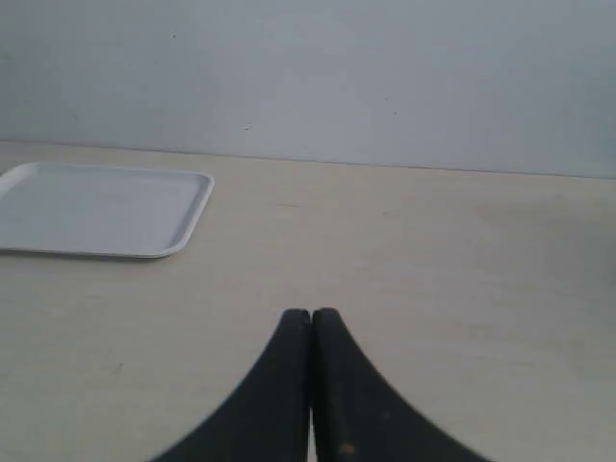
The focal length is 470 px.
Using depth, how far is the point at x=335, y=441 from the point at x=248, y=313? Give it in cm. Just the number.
35.3
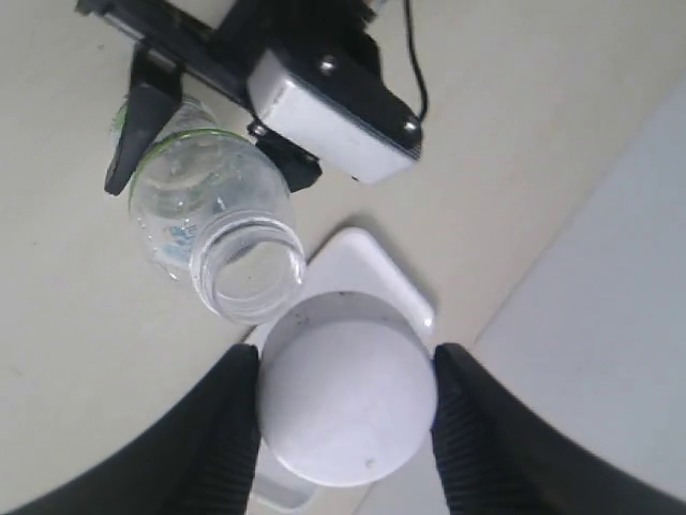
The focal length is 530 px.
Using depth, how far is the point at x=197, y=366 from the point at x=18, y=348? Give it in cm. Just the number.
13.2
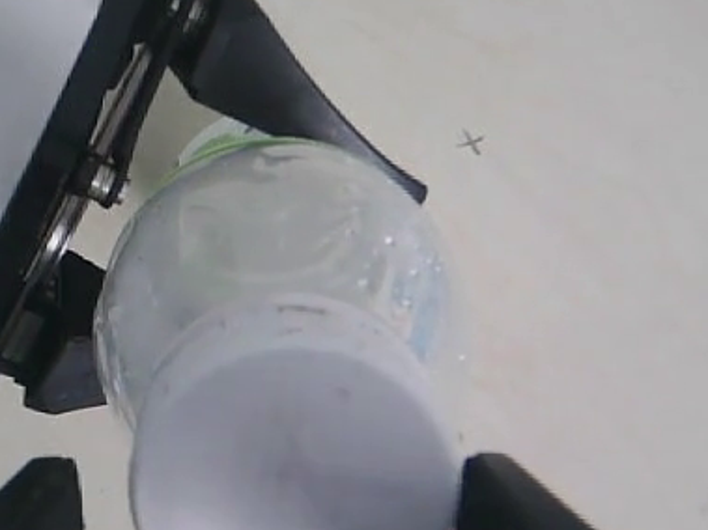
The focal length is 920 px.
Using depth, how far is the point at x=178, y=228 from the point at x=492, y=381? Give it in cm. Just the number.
20.5
